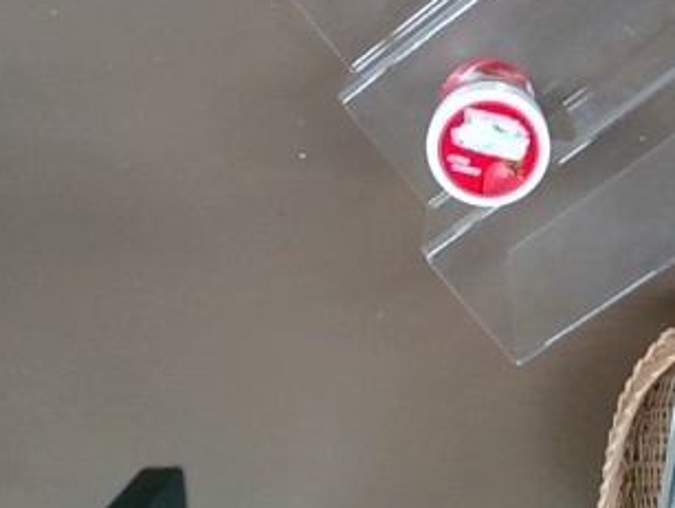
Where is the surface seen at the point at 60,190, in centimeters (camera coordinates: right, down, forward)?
(-18.0, -4.4, 60.0)

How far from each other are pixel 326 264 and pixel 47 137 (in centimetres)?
19.8

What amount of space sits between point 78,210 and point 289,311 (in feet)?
0.510

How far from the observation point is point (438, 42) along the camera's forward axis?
1.443ft

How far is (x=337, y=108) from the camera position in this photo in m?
0.547

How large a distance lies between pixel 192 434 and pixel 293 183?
0.214m

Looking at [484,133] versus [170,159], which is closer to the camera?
[484,133]

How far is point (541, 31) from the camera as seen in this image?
495mm

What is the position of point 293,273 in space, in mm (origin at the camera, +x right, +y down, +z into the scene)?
(-28, 13, 598)

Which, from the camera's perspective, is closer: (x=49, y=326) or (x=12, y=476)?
(x=49, y=326)

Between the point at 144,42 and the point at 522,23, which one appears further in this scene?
the point at 144,42

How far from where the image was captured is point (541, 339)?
425 mm

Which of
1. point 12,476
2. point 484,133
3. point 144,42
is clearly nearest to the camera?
point 484,133

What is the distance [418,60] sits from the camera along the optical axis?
442mm

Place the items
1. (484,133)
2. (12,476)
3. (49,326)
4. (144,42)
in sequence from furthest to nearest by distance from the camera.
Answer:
(12,476) → (49,326) → (144,42) → (484,133)

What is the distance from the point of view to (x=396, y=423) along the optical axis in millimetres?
635

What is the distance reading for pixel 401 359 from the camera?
2.010 ft

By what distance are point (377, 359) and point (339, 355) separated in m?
0.027

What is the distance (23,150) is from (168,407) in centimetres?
20.8

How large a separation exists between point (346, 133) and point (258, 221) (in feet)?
0.285

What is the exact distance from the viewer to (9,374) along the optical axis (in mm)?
665

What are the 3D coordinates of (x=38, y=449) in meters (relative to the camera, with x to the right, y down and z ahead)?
(-0.216, 0.143, 0.689)

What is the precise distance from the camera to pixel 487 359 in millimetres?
603
